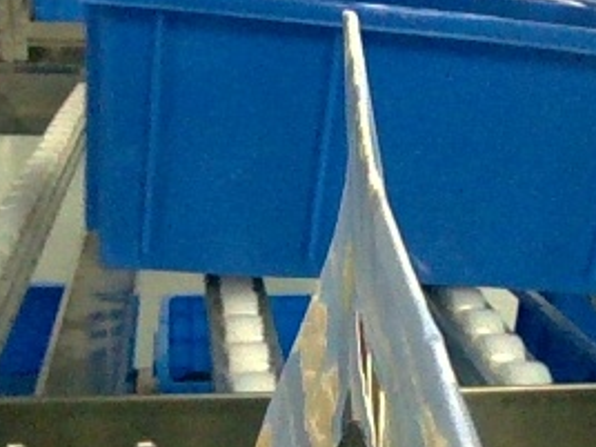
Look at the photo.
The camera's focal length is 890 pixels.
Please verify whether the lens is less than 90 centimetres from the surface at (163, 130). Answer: yes
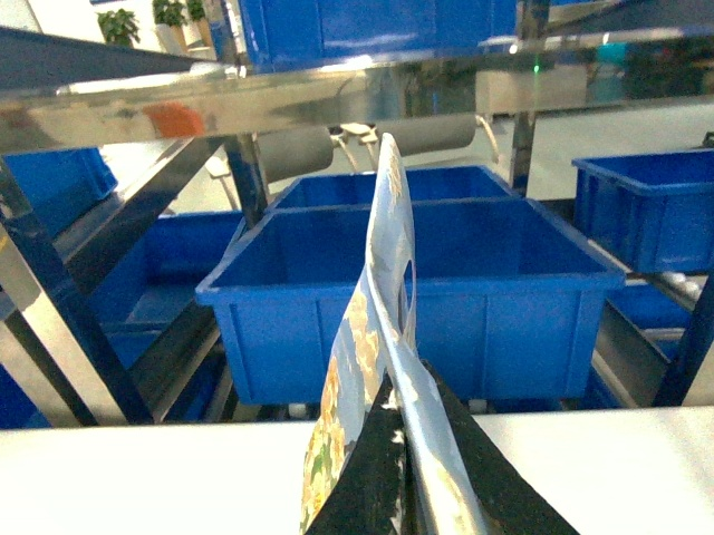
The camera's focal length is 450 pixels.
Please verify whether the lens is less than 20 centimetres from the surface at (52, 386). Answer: no
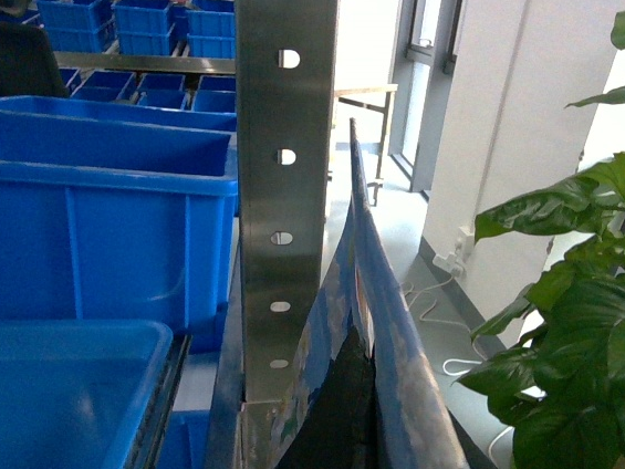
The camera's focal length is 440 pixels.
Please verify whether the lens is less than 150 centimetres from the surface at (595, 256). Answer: yes
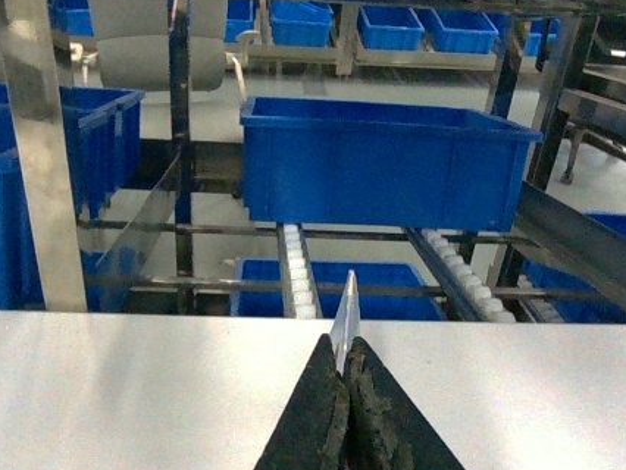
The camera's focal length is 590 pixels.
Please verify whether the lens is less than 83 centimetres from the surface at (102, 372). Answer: yes
